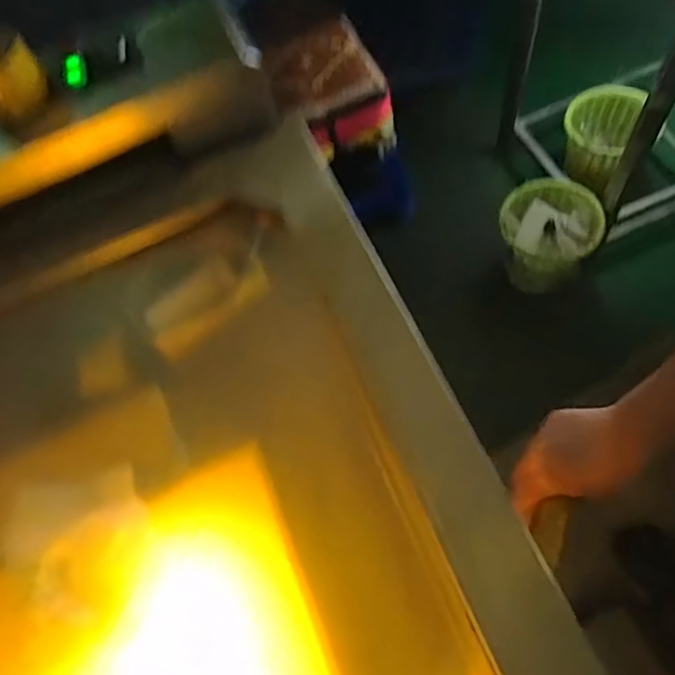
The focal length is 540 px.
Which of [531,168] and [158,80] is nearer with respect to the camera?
[158,80]

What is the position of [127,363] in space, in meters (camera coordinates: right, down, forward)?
(-0.296, 0.037, 0.759)

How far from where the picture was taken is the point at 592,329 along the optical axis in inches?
68.24

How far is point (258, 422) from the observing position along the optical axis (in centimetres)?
72.9

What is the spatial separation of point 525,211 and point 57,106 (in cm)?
109.5

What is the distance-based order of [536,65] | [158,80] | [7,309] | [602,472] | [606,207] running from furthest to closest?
[536,65]
[606,207]
[7,309]
[158,80]
[602,472]

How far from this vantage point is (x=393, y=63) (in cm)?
173.0

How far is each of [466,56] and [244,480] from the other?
4.843 ft

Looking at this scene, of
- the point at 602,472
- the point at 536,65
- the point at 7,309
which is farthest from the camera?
the point at 536,65

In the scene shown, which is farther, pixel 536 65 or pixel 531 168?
pixel 531 168

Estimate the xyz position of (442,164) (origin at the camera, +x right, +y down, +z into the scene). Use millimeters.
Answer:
(335, -554, 1724)

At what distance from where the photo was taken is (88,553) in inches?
24.51

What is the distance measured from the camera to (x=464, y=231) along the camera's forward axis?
1737 mm

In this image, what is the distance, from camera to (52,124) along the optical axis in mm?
640

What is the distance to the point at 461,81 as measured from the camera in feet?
5.549

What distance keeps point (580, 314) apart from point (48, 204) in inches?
61.91

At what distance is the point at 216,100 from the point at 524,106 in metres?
1.366

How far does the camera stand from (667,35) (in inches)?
55.16

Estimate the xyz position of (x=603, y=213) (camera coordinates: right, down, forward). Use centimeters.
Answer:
(68.4, -31.9, 138.5)

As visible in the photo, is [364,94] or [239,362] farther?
[364,94]

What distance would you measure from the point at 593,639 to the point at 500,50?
5.207 ft

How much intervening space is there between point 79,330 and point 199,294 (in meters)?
0.172

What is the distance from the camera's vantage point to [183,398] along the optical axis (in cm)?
75.0
